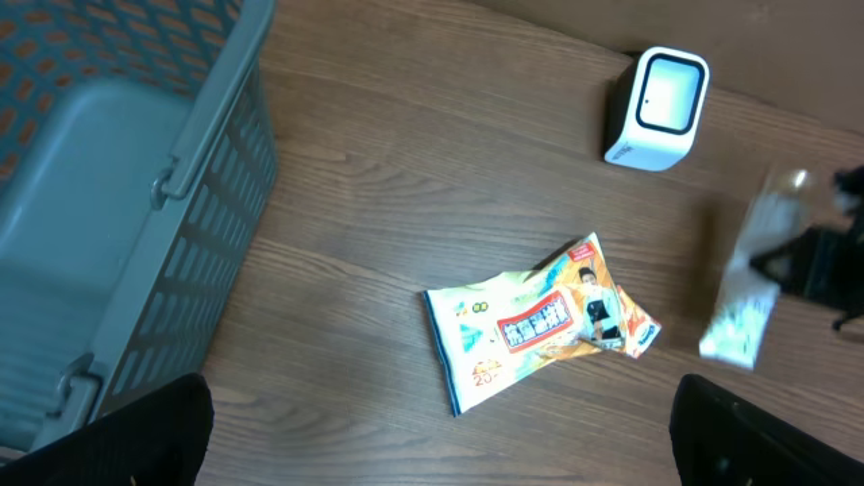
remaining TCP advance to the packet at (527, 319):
32 cm
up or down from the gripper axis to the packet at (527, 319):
down
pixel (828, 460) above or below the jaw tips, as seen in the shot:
below
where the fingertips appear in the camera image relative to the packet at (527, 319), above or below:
below
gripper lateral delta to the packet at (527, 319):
10 cm to the right
